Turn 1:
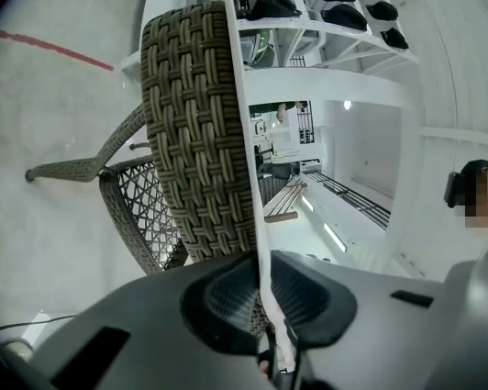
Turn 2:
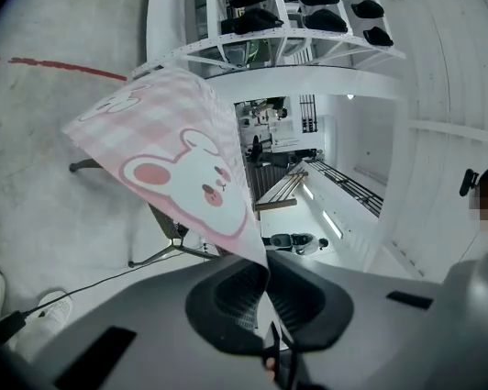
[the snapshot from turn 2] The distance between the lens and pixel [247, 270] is 3.4 inches.
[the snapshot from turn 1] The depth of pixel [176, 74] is 3.2 inches.
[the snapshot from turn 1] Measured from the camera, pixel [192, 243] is 4.7 inches away.
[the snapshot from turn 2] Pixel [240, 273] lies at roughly 3.2 inches from the camera.
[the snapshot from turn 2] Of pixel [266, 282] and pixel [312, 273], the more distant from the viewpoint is pixel [266, 282].
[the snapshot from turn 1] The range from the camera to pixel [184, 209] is 4.4 inches.
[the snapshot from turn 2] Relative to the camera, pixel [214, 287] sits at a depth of 2.5 inches.
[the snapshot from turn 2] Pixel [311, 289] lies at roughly 2.4 inches from the camera.
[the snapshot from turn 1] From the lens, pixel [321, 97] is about 37.9 inches away.
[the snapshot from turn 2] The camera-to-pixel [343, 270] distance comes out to 2.5 inches.
